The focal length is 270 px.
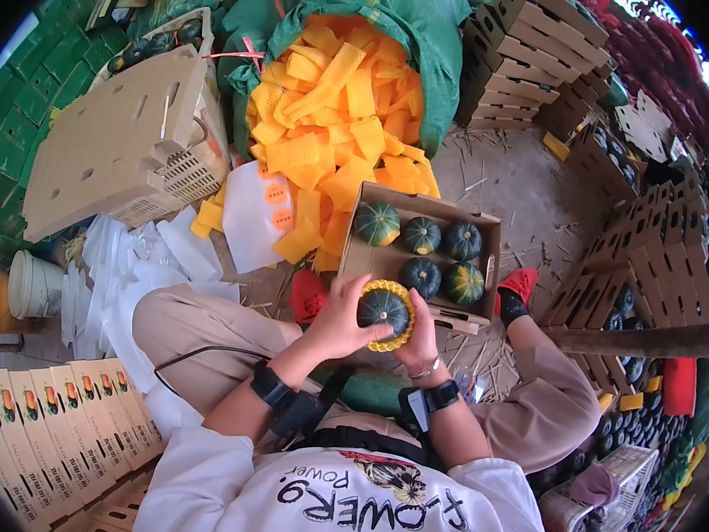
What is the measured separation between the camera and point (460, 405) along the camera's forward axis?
1.128 feet

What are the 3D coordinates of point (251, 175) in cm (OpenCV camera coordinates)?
(-25.3, -22.7, 61.6)

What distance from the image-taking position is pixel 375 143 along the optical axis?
58.3cm

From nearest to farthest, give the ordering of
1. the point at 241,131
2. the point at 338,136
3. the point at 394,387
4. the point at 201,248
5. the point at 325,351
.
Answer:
the point at 325,351, the point at 394,387, the point at 338,136, the point at 241,131, the point at 201,248

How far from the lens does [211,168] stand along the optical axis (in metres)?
0.595

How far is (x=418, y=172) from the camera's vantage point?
23.63 inches

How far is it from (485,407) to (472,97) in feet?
2.797

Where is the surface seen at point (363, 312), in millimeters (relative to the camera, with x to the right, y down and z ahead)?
(12, 66, 384)

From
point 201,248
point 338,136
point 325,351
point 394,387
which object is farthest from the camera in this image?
point 201,248

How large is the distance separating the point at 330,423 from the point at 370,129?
0.551 metres

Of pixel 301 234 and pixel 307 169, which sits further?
pixel 301 234

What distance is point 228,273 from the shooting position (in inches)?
26.68

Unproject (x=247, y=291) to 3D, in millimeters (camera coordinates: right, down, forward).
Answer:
(-282, 67, 678)

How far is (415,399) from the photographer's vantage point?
0.331 meters

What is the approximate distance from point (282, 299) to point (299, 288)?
2.36 inches

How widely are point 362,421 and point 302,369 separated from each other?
0.402ft

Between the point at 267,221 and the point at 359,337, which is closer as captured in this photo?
the point at 359,337

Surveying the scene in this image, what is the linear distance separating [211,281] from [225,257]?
7.8 centimetres

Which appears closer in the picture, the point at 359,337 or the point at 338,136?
the point at 359,337

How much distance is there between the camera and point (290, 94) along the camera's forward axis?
550 millimetres

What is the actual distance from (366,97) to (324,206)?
0.281 metres

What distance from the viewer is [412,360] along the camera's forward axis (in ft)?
1.241

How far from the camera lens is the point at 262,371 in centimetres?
31.7
